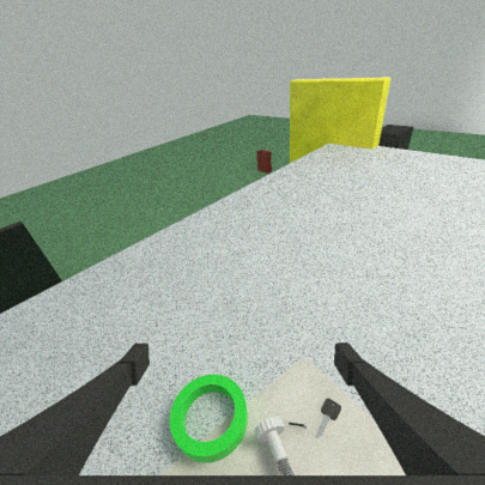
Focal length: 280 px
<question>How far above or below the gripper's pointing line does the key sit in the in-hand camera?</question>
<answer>20.4 cm down.</answer>
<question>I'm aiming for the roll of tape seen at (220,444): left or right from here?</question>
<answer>Left.</answer>
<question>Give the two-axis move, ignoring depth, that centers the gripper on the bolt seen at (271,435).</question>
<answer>3.8 cm right; 20.6 cm down.</answer>
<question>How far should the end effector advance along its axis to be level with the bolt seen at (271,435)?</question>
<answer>Approximately 18.4 cm.</answer>
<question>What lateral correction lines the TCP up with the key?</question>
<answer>12.2 cm right.</answer>
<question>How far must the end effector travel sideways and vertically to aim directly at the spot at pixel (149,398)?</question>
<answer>14.6 cm left; 21.4 cm down.</answer>
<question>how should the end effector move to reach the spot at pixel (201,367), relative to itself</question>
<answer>6.7 cm left; 18.2 cm down; 30.4 cm forward.</answer>
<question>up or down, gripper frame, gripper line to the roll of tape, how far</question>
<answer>21.8 cm down.</answer>
